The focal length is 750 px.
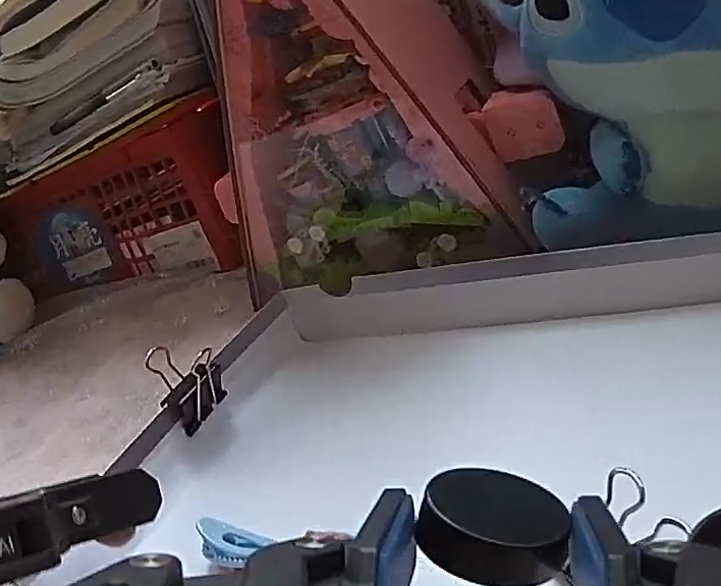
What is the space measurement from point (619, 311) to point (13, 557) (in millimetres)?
267

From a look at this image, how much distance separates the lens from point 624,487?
238 millimetres

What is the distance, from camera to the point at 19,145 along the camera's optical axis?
1.943 ft

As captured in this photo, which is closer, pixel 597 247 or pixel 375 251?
pixel 597 247

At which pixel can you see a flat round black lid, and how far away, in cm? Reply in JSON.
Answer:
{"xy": [493, 530], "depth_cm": 13.4}

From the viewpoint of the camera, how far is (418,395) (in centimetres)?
33.8

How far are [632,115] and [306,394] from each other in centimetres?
20.9

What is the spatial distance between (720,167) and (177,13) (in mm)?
380

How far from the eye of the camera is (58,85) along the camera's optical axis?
551mm

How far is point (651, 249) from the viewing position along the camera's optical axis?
0.314m

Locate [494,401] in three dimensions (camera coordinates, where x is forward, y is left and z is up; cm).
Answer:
(31.1, -5.5, -4.5)

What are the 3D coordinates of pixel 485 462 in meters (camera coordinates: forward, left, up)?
(0.279, -0.046, -0.064)

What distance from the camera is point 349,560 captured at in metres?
0.102

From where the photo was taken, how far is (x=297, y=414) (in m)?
0.363

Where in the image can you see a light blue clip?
[231,545]

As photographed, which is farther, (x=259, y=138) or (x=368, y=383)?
(x=259, y=138)

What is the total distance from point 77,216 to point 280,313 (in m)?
0.304

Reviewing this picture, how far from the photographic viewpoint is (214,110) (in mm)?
551

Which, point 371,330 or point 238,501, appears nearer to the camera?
point 238,501

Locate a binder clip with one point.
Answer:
(628,494)
